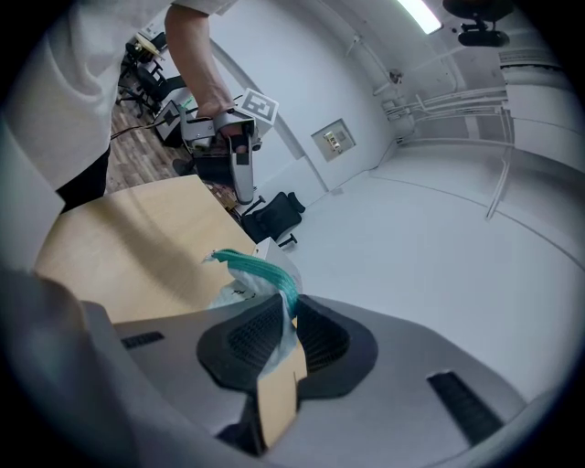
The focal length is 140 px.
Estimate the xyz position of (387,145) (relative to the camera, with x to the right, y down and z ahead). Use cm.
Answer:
(150.7, -132.9, 175.4)

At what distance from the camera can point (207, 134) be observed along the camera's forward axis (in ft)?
0.533

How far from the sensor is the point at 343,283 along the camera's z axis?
33.25 inches

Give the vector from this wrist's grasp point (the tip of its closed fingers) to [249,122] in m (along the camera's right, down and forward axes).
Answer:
(-0.059, -0.216, 0.070)

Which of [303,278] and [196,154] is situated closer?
[196,154]

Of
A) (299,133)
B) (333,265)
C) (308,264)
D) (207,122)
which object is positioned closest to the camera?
(207,122)

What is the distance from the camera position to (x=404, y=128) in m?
1.481

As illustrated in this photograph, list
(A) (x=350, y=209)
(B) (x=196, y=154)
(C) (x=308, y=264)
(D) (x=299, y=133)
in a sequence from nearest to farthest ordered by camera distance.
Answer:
(B) (x=196, y=154) → (C) (x=308, y=264) → (A) (x=350, y=209) → (D) (x=299, y=133)

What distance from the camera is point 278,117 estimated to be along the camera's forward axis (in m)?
1.630

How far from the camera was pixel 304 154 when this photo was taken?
184.2 centimetres

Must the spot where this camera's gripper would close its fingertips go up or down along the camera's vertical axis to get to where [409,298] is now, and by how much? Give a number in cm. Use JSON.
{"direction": "down", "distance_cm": 28.9}

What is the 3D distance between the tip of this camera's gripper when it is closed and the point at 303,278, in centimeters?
106.6

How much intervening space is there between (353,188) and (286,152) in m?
1.078

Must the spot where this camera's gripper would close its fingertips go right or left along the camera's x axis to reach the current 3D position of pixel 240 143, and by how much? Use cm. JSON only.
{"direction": "left", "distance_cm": 7.2}

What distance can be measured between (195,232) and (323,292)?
83.9 centimetres

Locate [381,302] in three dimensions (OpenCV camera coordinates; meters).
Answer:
(0.466, 0.382, 0.602)

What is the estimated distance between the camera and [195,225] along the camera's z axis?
36.6cm

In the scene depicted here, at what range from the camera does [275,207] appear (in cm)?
183.7

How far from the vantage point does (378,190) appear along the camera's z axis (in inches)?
54.44

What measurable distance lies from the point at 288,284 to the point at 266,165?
2.053 m

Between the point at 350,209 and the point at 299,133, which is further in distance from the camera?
the point at 299,133

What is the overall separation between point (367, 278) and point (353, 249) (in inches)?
11.25

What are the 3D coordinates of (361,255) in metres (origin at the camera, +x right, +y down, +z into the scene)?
(0.493, 0.188, 0.919)

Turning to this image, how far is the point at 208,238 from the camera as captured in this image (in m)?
0.393

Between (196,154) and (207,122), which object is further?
(196,154)

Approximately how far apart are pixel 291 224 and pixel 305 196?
50.0 cm

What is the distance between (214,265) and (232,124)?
1.126ft
